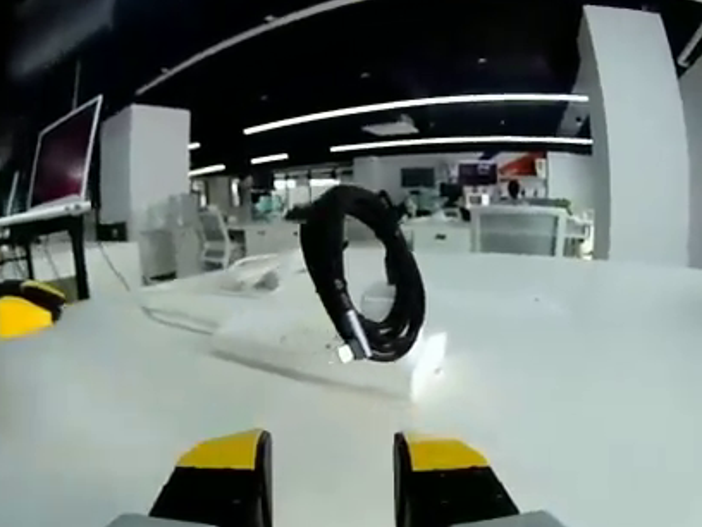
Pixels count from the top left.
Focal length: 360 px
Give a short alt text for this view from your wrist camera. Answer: Coiled black cable above an office desk
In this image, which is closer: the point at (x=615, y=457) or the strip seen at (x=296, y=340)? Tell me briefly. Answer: The point at (x=615, y=457) is closer to the camera.
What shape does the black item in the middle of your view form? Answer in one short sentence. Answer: It forms an oval loop with an open centre.
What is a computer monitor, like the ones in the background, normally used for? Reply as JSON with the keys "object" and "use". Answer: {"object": "computer monitor", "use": "displaying images and text from a computer"}
